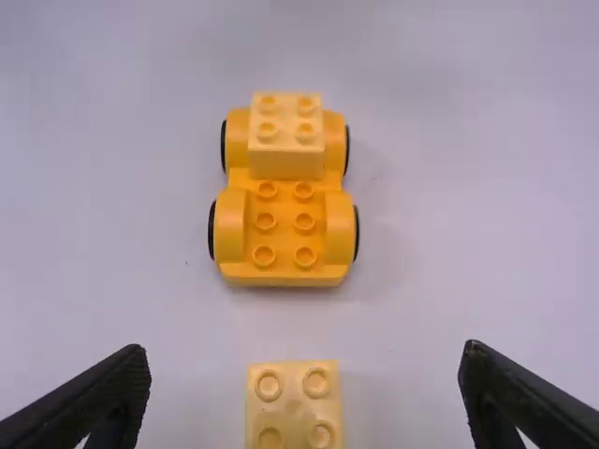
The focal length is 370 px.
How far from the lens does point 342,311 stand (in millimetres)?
163

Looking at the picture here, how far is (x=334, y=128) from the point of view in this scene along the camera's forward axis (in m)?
0.172

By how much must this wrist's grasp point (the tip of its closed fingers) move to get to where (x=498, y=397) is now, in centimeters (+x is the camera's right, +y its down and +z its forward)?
(4.1, 0.0, -1.9)

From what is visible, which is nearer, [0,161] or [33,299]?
[33,299]

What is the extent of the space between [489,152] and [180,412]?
21.2 centimetres

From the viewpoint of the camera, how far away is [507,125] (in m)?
0.230

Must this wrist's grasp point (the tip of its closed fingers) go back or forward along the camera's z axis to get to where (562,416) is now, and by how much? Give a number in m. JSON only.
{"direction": "back", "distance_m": 0.036}

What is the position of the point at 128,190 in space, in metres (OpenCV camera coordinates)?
(-0.088, -0.020, 0.187)

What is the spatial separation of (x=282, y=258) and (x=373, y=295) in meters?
0.048

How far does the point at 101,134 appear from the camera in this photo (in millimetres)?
205

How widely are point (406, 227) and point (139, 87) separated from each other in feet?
0.594

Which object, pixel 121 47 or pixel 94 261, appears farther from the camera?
pixel 121 47

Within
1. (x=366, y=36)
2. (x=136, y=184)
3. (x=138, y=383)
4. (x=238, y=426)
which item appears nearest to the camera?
(x=138, y=383)

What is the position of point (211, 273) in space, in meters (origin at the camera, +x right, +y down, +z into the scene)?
(-0.041, 0.020, 0.168)

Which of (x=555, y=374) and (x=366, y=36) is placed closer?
(x=555, y=374)

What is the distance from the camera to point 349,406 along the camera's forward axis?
0.471ft

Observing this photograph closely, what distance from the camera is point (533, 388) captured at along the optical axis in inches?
2.62

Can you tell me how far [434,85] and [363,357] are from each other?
188 millimetres

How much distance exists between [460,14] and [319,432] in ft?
1.053

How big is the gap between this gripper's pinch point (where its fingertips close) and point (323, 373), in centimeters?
4.1

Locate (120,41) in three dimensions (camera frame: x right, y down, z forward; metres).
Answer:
(-0.123, -0.128, 0.248)

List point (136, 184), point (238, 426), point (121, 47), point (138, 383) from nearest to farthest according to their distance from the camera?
point (138, 383) → point (238, 426) → point (136, 184) → point (121, 47)

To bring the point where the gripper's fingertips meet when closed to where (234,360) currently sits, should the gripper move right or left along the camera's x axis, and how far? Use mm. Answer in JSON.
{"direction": "left", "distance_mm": 28}

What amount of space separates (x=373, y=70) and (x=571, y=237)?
15.7 cm

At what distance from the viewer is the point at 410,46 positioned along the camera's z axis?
0.874 ft

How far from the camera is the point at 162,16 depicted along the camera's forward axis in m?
0.266

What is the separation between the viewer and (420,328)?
0.529ft
